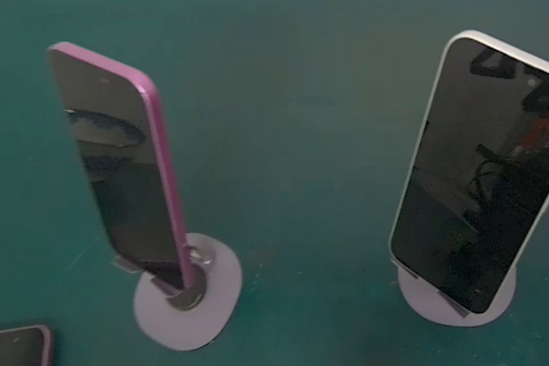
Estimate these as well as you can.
Prompt: In image coordinates where x increases rightward, what sign, positive or negative, does the horizontal displacement from the pink phone at (124, 168) to the white phone at (485, 175) have?
Response: positive

Prompt: Which direction, as seen by the camera, would carry the white phone at (485, 175) toward the pink phone at (124, 168) rather than away from it: left or right?
Response: left

